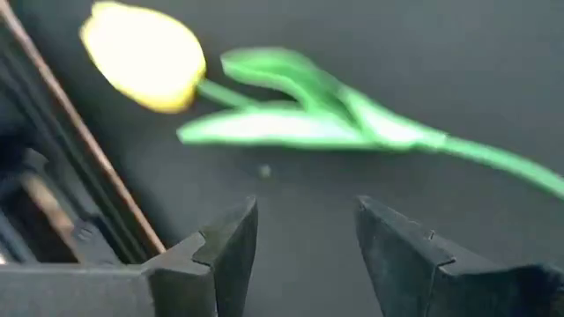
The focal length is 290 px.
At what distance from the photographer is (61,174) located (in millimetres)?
145

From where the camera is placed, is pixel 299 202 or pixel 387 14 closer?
pixel 387 14

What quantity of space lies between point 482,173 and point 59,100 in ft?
0.720

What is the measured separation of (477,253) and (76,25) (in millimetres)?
239

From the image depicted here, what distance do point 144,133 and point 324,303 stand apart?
14.1cm

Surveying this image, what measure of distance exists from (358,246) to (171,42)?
13.6cm

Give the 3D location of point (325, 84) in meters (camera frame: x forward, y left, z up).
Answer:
(0.134, -0.020, 0.036)

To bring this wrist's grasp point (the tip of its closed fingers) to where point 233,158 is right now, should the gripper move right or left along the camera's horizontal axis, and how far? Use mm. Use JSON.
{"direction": "left", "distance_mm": 37}

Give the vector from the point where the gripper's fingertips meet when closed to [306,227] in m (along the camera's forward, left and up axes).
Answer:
(0.047, -0.002, -0.017)

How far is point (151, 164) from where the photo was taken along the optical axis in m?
0.159

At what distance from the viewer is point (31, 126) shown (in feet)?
0.447

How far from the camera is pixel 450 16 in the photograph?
0.125m

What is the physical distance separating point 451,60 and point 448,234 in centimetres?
8.7

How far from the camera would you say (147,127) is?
154 millimetres

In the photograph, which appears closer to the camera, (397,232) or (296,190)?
(397,232)

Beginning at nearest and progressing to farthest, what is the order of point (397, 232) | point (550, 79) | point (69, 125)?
1. point (397, 232)
2. point (550, 79)
3. point (69, 125)

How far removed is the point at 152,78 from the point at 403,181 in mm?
128

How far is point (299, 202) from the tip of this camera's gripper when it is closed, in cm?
4.5

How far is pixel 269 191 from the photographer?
155 millimetres

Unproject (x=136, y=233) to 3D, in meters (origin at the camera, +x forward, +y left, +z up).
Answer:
(0.162, 0.084, -0.042)

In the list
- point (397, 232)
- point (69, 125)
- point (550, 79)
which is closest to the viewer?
point (397, 232)

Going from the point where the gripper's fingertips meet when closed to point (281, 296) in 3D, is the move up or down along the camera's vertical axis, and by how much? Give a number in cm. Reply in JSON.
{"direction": "down", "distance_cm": 6.2}

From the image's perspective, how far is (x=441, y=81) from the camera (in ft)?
0.432

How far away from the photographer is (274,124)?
5.37 inches

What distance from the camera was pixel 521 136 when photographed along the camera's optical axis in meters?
0.133

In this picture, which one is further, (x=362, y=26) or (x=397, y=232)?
(x=362, y=26)

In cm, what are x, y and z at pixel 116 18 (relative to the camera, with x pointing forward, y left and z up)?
(11.8, 6.9, 5.9)
